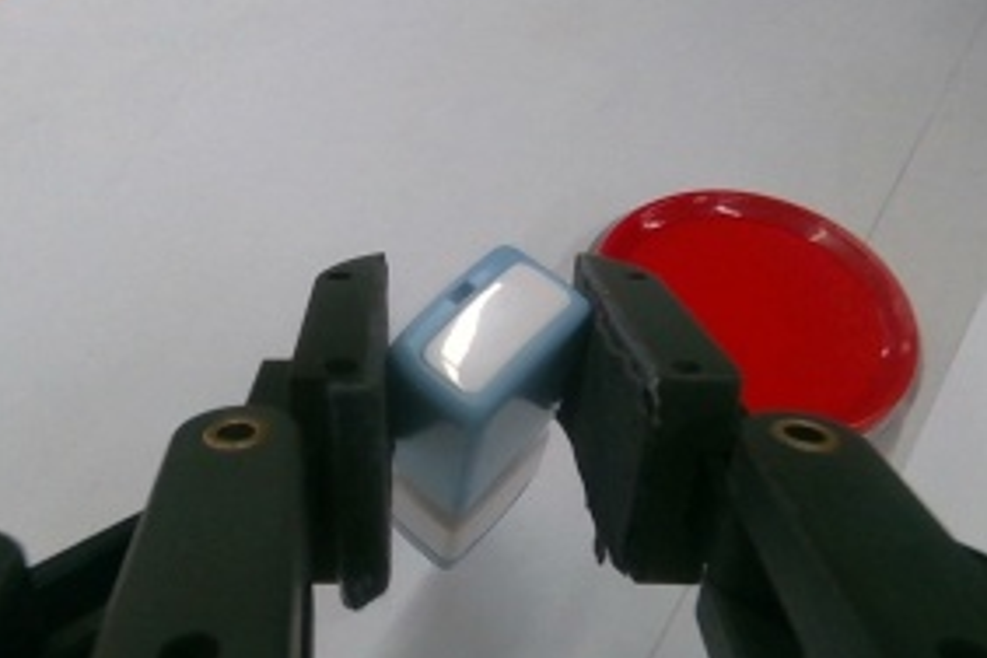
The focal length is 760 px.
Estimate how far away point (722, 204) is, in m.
0.194
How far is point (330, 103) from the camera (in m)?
0.238
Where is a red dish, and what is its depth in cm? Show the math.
Pixel: (785, 285)
Opposite edges: (681, 193), (889, 411)
Span in pixels = √((889 − 681)² + (411 − 193)²) = 301 px
Actual span ≈ 7.2 cm
Depth = focal length × actual span / span in pixels = 760 × 7.2 / 301 = 18.2 cm
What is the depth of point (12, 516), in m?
0.163
